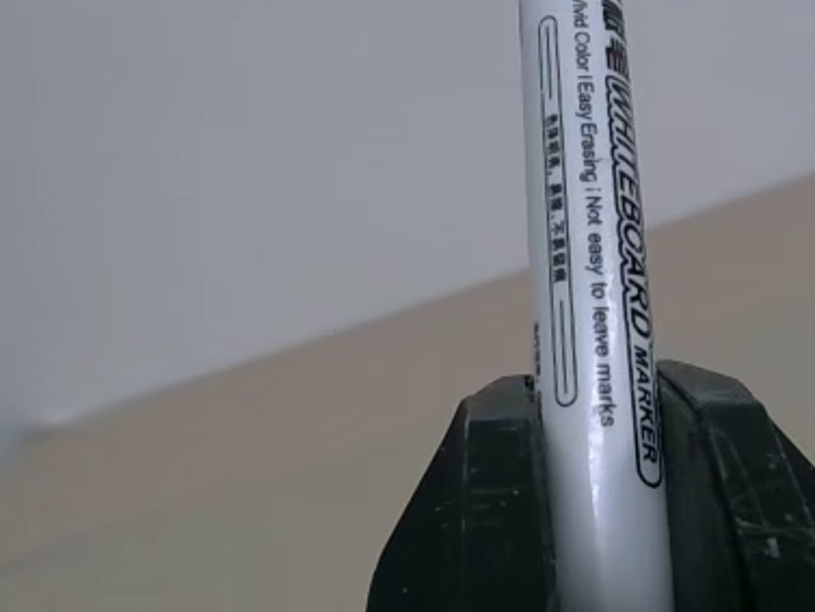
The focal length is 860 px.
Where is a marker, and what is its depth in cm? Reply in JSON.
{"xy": [595, 334], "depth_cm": 8.9}
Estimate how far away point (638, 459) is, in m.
0.08
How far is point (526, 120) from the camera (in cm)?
9.8
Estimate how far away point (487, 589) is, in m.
0.06
